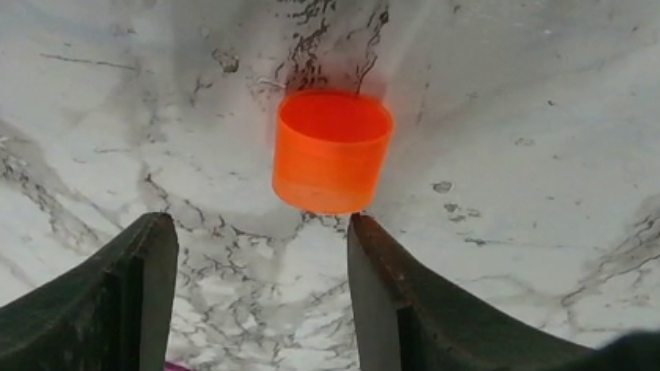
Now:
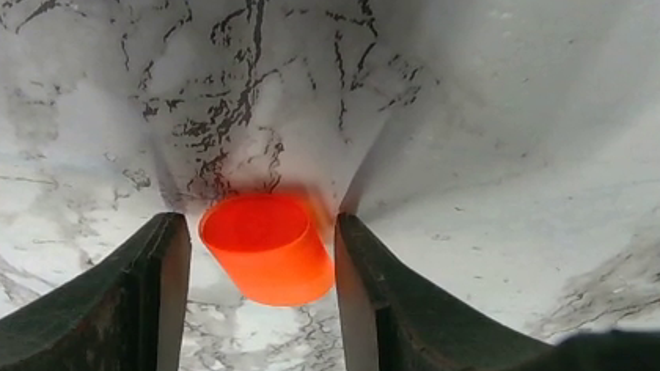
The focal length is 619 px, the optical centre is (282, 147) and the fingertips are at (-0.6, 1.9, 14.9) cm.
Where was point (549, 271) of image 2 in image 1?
[625, 189]
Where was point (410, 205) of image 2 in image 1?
[502, 97]
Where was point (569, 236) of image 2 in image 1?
[657, 141]
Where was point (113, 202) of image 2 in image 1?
[193, 94]
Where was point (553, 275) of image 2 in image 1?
[629, 195]
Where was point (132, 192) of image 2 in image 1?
[216, 80]
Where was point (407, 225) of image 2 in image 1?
[493, 126]
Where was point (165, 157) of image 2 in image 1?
[262, 32]
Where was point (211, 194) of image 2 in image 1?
[298, 82]
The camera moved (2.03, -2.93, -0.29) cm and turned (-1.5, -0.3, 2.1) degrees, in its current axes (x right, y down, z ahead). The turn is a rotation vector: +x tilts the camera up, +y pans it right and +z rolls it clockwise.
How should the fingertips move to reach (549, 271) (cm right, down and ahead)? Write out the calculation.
Match in image 1: (625, 189)
Lens distortion: small
With the camera's turn undone = (625, 189) rotated by (1.5, 0.3, -2.1) degrees = (630, 160)
Parallax in y = 160 − 271 = -111 px
Pixels from centre = 160 − 147 = 13 px
Depth = (focal length × move down − pixels from centre × move ahead) ÷ parallax = (619 × (-2.93) − 13 × (-0.29)) ÷ (-111) = (-1813.67 − (-3.77)) ÷ (-111) = -1809.9 ÷ (-111) = 16.3 cm
Right of the camera = (x − centre x) × depth ÷ focal length = (549 − 282) × 16.3 ÷ 619 = 7.0 cm
Down from the camera = (y − centre y) × depth ÷ focal length = (271 − 147) × 16.3 ÷ 619 = 3.3 cm
From the fingertips = (right, down, depth) − fingertips = (7.0, 3.3, 16.3) − (-0.6, 1.9, 14.9) = (7.6, 1.4, 1.4) cm
Would the fingertips close on that exact spot? no
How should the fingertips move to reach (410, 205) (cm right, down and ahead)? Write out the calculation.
Match in image 1: (502, 97)
Lens distortion: small
With the camera's turn undone = (502, 97) rotated by (1.5, 0.3, -2.1) degrees = (504, 72)
Parallax in y = 72 − 205 = -133 px
Pixels from centre = 72 − 147 = -75 px
Depth = (focal length × move down − pixels from centre × move ahead) ÷ parallax = (619 × (-2.93) − (-75) × (-0.29)) ÷ (-133) = (-1813.67 − 21.75) ÷ (-133) = -1835.42 ÷ (-133) = 13.8 cm
Right of the camera = (x − centre x) × depth ÷ focal length = (410 − 282) × 13.8 ÷ 619 = 2.9 cm
Down from the camera = (y − centre y) × depth ÷ focal length = (205 − 147) × 13.8 ÷ 619 = 1.3 cm
From the fingertips = (right, down, depth) − fingertips = (2.9, 1.3, 13.8) − (-0.6, 1.9, 14.9) = (3.5, -0.6, -1.1) cm
Would the fingertips close on that exact spot? maybe
